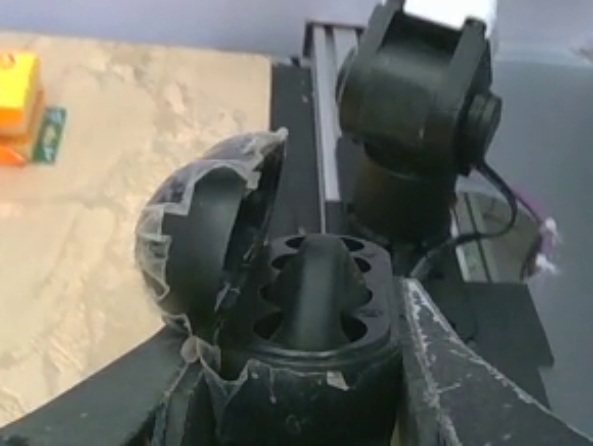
1. I want to know how far pixel (270, 142) is from the camera. [cm]
13.7
2. Does pixel (268, 60) or pixel (307, 193) sit farther from the camera?
pixel (268, 60)
3. Distance from pixel (307, 193) to pixel (268, 60) (cm)?
18.8
